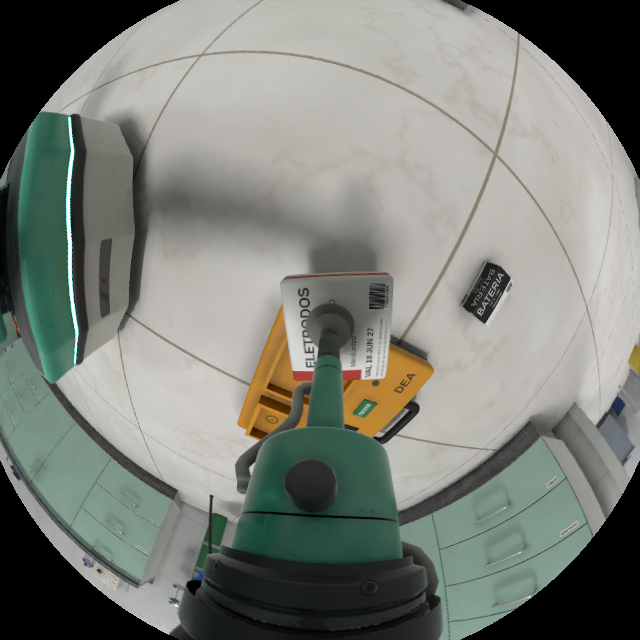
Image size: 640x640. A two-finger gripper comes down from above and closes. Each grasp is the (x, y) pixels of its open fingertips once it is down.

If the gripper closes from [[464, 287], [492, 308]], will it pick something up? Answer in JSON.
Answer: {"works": true}

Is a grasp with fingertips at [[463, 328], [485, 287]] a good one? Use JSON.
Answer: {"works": false, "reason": "finger_hits_object"}

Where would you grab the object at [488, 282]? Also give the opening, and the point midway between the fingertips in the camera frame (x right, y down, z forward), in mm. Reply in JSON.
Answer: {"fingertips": [[458, 298], [480, 325]], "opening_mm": 78, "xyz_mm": [250, -12, 287]}

